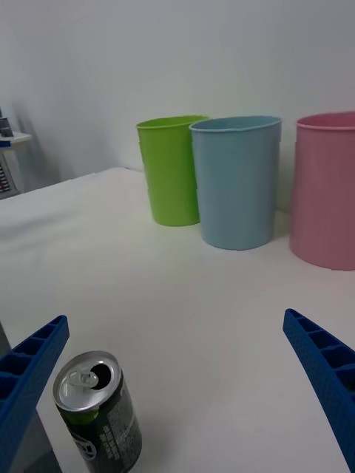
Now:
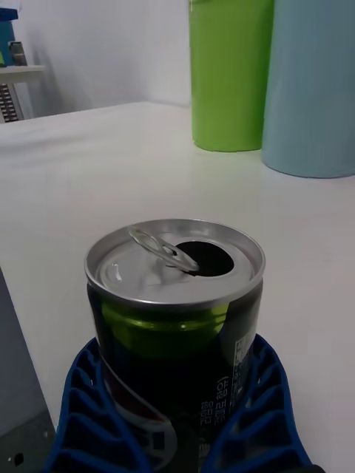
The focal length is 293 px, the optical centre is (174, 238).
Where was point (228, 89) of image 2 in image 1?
[169, 183]
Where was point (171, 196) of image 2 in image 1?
[128, 274]
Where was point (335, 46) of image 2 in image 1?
[226, 169]
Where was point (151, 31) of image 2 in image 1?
[117, 114]
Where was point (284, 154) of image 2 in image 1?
[210, 233]
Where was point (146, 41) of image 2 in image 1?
[113, 121]
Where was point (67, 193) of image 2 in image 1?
[53, 276]
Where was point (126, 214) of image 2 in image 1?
[95, 293]
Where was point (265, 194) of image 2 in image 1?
[195, 267]
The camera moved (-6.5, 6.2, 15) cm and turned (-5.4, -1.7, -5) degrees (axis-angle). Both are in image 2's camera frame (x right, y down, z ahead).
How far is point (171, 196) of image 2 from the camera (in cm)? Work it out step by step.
In image 1: (128, 274)
Lens distortion: small
With the camera's turn undone = (128, 274) rotated by (5.4, 1.7, 5) degrees = (135, 242)
Parallax in y = 242 - 196 = 46 px
Pixels from centre = 242 - 238 = 4 px
Depth = (focal length · move down - pixels from centre · move ahead) / parallax = (293 · 6.2 - 4 · 15) / 46 = (1816.6 - 60) / 46 = 1756.6 / 46 = 38.2 cm
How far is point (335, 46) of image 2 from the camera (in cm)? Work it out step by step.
In image 1: (226, 169)
Lens distortion: too large to triangulate
Estimated depth ≈ 32.0 cm
